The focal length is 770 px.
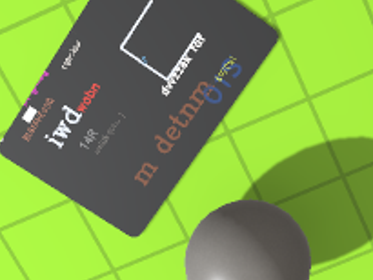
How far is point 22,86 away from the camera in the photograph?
26.1cm

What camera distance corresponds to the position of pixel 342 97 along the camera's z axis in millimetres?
245

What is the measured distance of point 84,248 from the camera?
272 millimetres

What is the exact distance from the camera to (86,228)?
0.887 ft

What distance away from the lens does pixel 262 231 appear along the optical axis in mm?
227
